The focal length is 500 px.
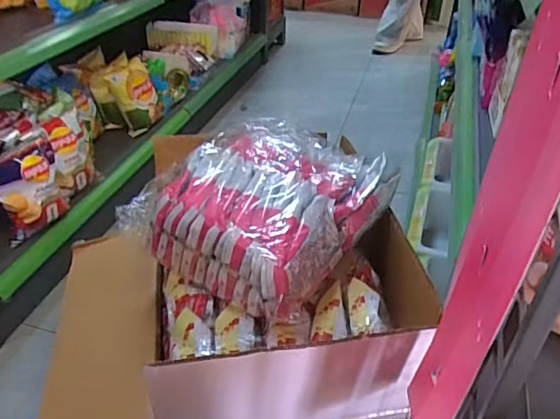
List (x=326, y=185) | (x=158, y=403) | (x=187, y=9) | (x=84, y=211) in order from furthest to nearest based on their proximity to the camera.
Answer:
(x=187, y=9) > (x=84, y=211) > (x=326, y=185) > (x=158, y=403)

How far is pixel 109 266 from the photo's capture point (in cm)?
77.6

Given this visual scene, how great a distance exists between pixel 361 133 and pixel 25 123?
5.651 ft

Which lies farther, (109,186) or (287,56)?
(287,56)

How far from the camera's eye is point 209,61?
188.2 centimetres

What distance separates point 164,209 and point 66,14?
74.7 centimetres

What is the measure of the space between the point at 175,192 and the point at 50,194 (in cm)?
54.0

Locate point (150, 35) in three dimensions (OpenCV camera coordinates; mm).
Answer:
(-511, -685, 1956)

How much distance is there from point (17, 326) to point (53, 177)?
0.33m

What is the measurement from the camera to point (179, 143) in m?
0.88

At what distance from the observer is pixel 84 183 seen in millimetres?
1200

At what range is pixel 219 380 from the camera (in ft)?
1.69

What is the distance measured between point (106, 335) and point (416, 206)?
0.65 m

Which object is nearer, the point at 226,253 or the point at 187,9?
the point at 226,253

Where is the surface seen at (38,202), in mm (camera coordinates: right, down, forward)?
(-509, -16, 1041)

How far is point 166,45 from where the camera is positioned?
77.20 inches

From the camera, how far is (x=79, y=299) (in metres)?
0.73

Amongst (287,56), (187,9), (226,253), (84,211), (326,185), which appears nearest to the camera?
(226,253)

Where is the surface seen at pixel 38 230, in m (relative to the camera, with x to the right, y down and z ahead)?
(-0.518, 0.046, 1.058)

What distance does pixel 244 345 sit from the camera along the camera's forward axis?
586 millimetres

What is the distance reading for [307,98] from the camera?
2.32m

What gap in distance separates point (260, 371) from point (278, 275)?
0.333ft

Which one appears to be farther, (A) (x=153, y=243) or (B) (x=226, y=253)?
(A) (x=153, y=243)
